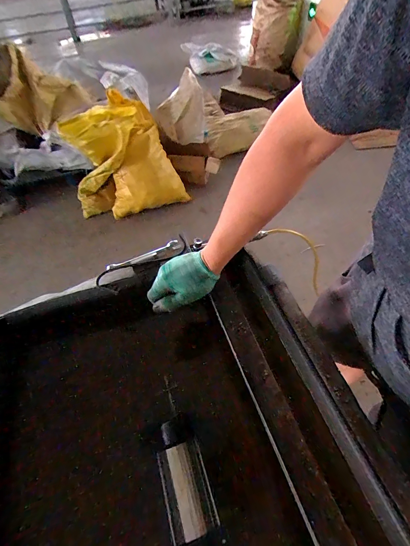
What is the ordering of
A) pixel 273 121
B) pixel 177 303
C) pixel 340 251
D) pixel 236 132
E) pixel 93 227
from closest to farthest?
1. pixel 273 121
2. pixel 177 303
3. pixel 340 251
4. pixel 93 227
5. pixel 236 132

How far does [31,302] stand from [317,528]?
595 mm

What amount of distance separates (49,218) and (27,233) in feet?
0.584

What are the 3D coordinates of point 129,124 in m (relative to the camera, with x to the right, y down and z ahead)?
(-0.371, -0.732, 1.390)

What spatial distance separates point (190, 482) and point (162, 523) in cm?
15.1

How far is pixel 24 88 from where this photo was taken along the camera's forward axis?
142.6 cm

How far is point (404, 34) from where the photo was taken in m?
0.208

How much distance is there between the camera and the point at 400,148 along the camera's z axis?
272mm

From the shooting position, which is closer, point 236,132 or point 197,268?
point 197,268

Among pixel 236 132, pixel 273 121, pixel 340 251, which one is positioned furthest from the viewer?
pixel 236 132

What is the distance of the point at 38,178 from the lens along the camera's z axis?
180.2 cm

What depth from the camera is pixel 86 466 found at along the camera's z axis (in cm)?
55.6

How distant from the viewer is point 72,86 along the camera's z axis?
63.48 inches

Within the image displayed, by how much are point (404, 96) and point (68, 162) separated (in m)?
1.865

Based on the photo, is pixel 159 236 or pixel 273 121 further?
pixel 159 236

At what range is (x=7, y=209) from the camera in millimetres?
1783

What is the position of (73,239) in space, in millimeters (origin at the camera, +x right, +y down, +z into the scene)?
(-861, -217, 1842)

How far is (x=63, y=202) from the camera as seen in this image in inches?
71.49

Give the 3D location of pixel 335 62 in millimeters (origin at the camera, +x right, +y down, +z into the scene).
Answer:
(121, -195, 261)

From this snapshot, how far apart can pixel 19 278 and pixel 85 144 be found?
1053 mm

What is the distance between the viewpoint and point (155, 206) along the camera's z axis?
1770 mm

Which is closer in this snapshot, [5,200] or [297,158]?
[297,158]

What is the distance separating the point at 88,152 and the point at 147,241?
65.3cm
